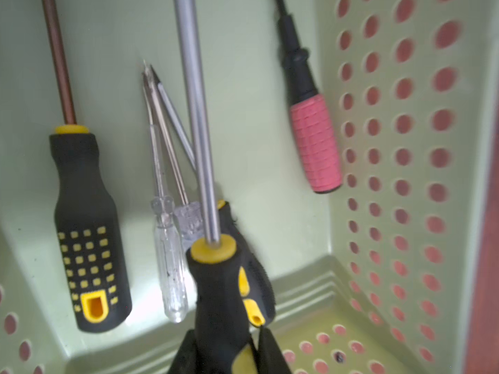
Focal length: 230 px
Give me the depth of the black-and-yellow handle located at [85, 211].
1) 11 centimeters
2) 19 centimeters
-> 1)
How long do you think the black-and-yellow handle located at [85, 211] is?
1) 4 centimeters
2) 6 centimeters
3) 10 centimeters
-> 3)
